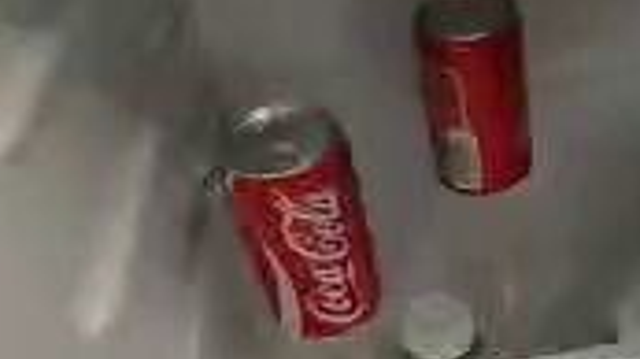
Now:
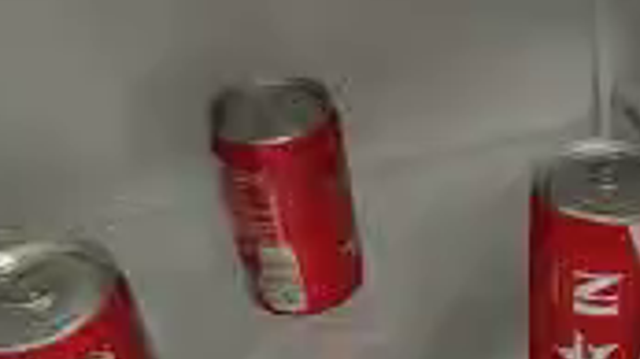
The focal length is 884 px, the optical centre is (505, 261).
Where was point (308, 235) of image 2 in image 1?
[488, 123]
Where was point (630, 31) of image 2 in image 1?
out of view
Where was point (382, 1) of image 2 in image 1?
out of view
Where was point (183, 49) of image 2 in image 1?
out of view
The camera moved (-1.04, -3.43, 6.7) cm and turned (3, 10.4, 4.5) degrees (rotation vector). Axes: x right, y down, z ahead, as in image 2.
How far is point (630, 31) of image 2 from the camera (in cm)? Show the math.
In image 1: out of view, so can't triangulate
Estimated depth ≈ 52.1 cm
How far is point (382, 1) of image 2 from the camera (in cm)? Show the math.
In image 1: out of view, so can't triangulate
Estimated depth ≈ 49.6 cm
